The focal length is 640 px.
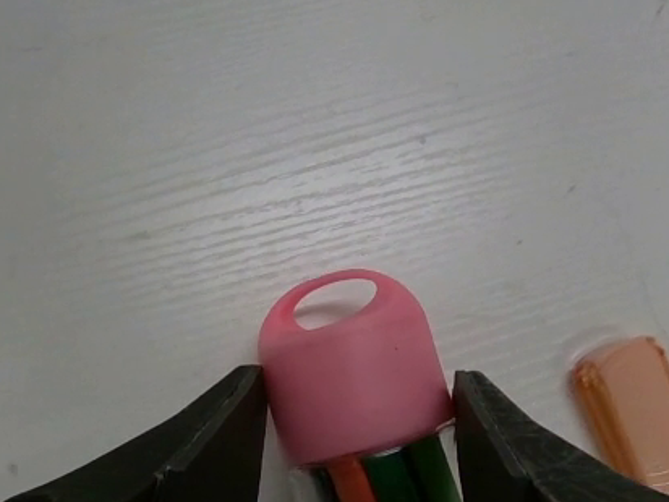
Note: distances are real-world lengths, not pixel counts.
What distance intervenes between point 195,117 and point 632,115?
134 millimetres

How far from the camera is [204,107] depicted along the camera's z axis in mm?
183

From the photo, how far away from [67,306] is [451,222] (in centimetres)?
10.7

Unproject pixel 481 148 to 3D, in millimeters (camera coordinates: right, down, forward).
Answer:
(44, -31, 191)

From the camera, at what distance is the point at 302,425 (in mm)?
140

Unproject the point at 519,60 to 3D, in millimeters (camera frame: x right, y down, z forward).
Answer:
(57, -59, 198)

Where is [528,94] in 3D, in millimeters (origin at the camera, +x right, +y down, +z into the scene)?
(60, -48, 196)

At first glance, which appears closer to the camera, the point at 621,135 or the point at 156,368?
the point at 156,368

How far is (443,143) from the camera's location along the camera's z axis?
19.0 centimetres

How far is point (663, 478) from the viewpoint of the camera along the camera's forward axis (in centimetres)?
16.6

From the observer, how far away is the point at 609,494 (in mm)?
70

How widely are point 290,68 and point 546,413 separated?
12.4 cm

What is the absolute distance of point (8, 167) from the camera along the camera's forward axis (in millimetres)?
173

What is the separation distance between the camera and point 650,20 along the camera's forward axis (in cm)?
20.7

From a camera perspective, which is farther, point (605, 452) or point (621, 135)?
point (621, 135)

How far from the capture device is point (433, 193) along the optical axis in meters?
0.19

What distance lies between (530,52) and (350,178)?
72 mm

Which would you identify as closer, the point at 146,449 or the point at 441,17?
the point at 146,449

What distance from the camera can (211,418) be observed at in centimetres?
10.9

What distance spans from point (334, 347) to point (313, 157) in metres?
0.06

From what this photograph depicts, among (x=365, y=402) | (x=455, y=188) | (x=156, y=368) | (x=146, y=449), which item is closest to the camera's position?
(x=146, y=449)

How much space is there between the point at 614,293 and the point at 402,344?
8.3 cm

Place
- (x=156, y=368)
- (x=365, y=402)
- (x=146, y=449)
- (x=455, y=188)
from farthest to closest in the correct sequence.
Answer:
(x=455, y=188) → (x=156, y=368) → (x=365, y=402) → (x=146, y=449)
